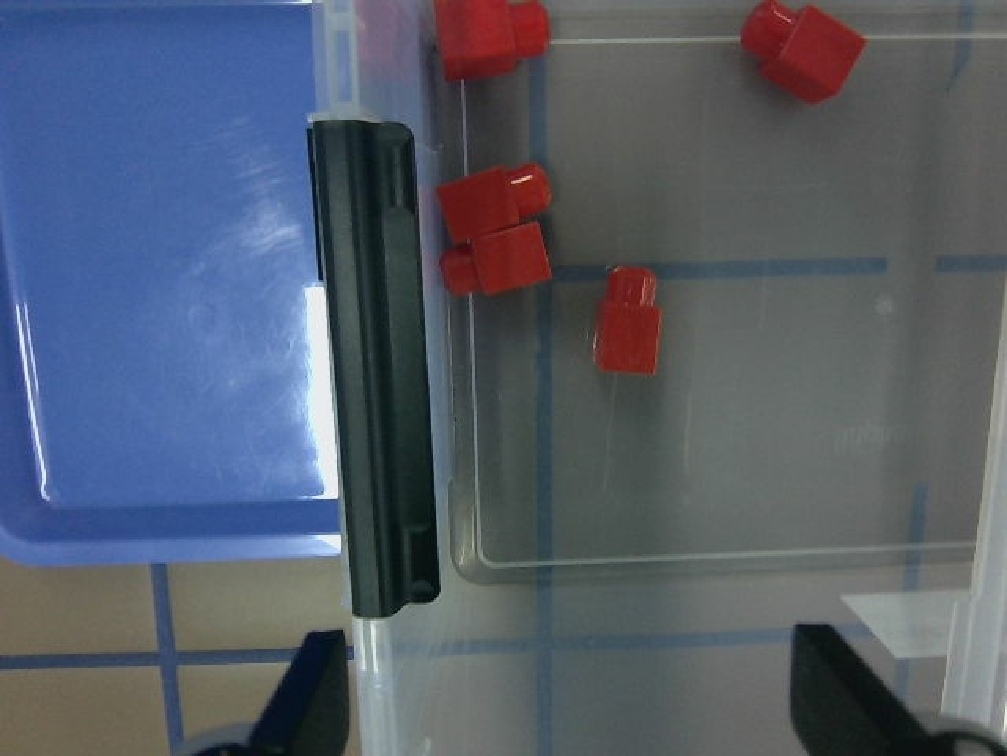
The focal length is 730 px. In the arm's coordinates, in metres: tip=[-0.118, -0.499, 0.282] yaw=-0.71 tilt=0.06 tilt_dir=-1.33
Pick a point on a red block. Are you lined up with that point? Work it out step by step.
Red block: at (627, 334)
Going straight down, the gripper lands at: (510, 408)
Error right in the picture ≈ 0.062 m
Error up in the picture ≈ 0.047 m
Picture right, in the arm's axes = (cos(yaw), sin(yaw)) = (cos(-0.71), sin(-0.71)) = (0.758, -0.652)
Picture up, in the arm's axes = (-sin(yaw), cos(yaw)) = (0.652, 0.758)
Move = error right × picture right + error up × picture up = 0.062 × (0.758, -0.652) + 0.047 × (0.652, 0.758) = (0.078, -0.005) m
New position = tip + move = (-0.118, -0.499) + (0.078, -0.005) = (-0.040, -0.504) m
Distance to move = √(0.078² + (-0.005)²) = 0.078 m
Lined up (within 0.02 m)? 0.078 ≥ 0.02, so no
